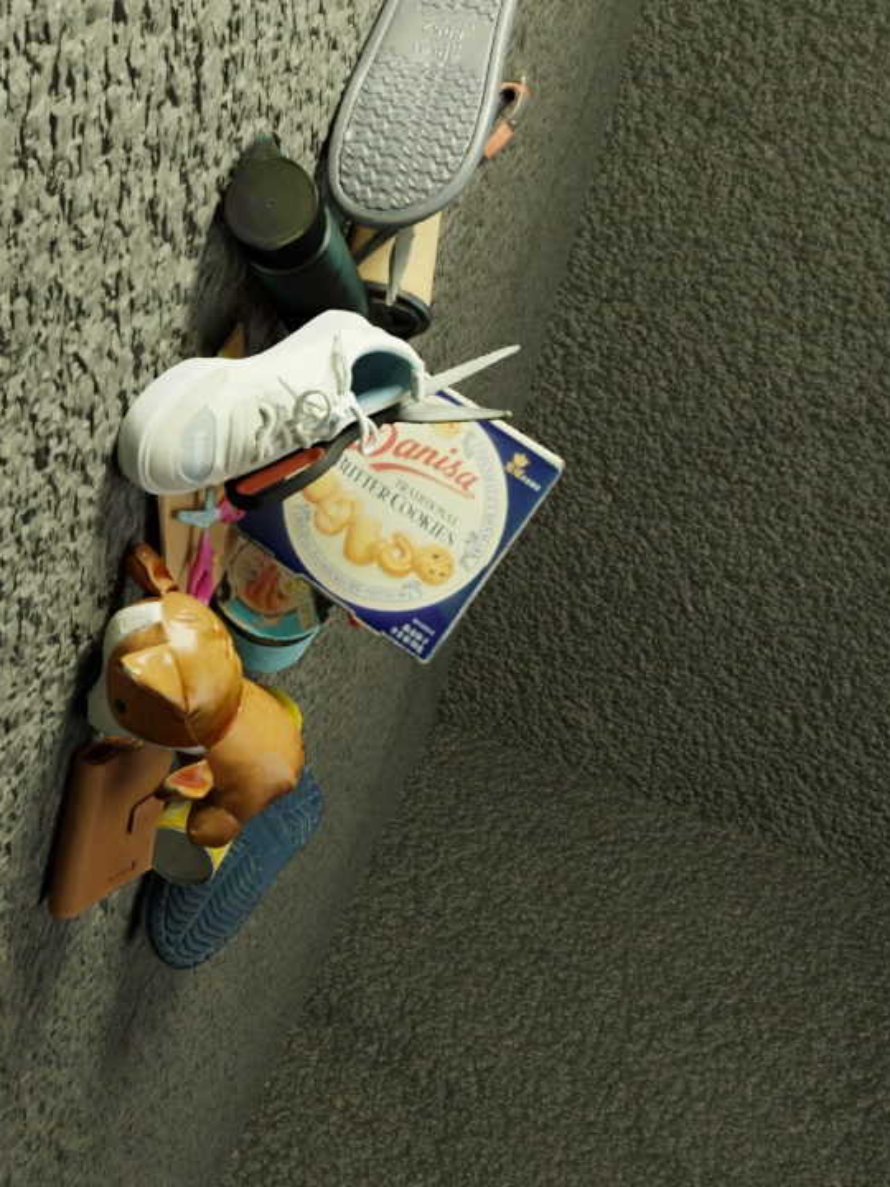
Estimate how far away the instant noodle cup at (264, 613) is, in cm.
125.4
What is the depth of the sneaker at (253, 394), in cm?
96.8
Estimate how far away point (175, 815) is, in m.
1.359
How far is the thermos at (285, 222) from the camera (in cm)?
103.3
